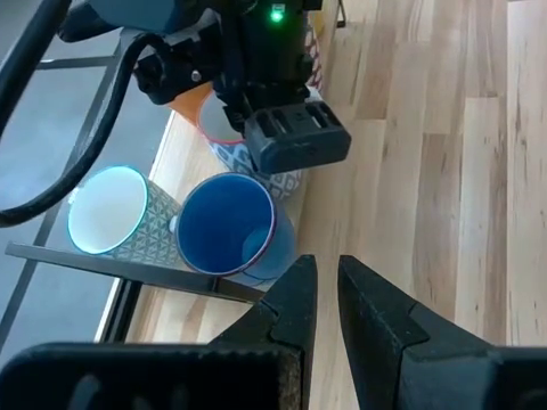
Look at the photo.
What distance separates pixel (x=192, y=158) from the camera?
a) 0.46 meters
b) 0.81 meters
Answer: a)
What distance separates pixel (x=386, y=23) from the camera?
a) 0.82 meters
b) 1.37 meters
c) 0.30 meters
d) 0.49 meters
Answer: d)
What distance separates pixel (x=188, y=140) from the camera?
a) 0.76 meters
b) 0.47 meters
c) 0.30 meters
Answer: b)
What distance separates pixel (x=334, y=38) from the camera?
a) 0.25 meters
b) 0.51 meters
c) 0.13 meters
Answer: b)
What distance separates pixel (x=304, y=103) from the camera?
a) 0.22 meters
b) 0.41 meters
Answer: a)
